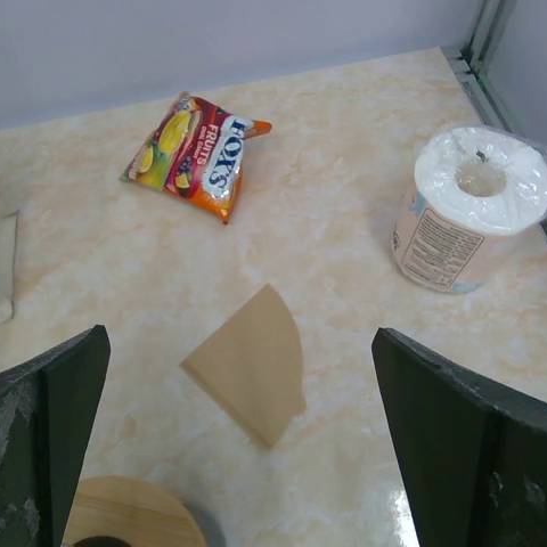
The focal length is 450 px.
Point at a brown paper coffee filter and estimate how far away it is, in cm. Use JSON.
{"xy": [247, 365], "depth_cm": 41.6}
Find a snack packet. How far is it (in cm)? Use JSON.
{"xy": [189, 158], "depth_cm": 48.6}
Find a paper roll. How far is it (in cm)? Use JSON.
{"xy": [483, 187], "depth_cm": 35.4}
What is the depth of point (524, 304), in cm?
41.4
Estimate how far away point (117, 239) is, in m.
0.500
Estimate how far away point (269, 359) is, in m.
0.416
